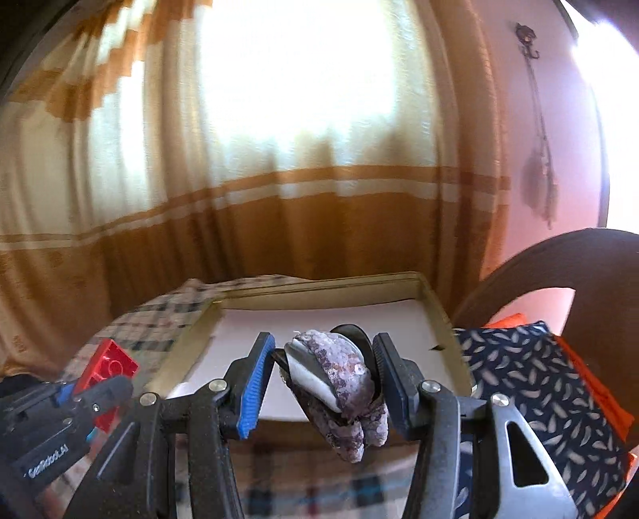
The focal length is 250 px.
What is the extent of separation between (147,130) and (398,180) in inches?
31.70

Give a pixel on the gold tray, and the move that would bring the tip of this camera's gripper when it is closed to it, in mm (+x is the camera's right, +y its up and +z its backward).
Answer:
(435, 308), offset (122, 1, -116)

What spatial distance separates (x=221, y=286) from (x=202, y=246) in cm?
33.8

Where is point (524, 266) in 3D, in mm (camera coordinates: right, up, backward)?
(386, 18, -350)

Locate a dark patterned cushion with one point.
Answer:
[531, 379]

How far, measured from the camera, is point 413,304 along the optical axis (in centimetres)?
30.3

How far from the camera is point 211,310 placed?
317 millimetres

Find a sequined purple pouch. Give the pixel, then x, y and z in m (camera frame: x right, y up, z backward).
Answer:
(340, 383), at (0.007, -0.043, -0.090)

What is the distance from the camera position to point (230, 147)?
52.5cm

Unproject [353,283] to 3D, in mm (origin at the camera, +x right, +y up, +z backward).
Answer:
(40, -10, -317)

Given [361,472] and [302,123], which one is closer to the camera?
[361,472]

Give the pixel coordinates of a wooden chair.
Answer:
[567,264]

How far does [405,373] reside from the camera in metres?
0.081

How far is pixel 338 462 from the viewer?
15.2 cm

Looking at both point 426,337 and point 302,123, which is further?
point 302,123

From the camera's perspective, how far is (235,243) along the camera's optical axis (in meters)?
0.656

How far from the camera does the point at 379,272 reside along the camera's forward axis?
0.575m

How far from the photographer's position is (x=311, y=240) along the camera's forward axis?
586 millimetres

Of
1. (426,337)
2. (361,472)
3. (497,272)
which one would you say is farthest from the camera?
(497,272)

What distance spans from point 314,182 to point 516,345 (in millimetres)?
524

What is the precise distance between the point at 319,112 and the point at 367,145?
134 millimetres
